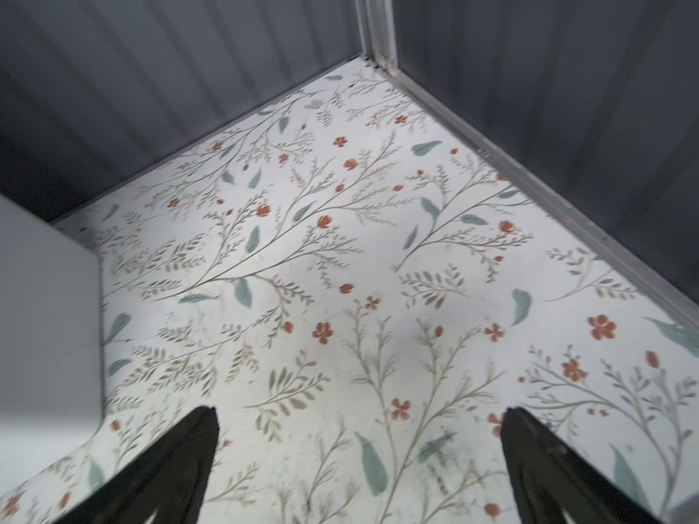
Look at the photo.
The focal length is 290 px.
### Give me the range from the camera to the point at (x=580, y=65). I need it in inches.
8 in

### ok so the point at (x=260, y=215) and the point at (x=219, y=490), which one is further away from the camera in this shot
the point at (x=260, y=215)

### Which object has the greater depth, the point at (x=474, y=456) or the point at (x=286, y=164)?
the point at (x=286, y=164)

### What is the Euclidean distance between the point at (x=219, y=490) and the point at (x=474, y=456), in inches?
7 in

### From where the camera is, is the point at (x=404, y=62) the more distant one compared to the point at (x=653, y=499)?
yes

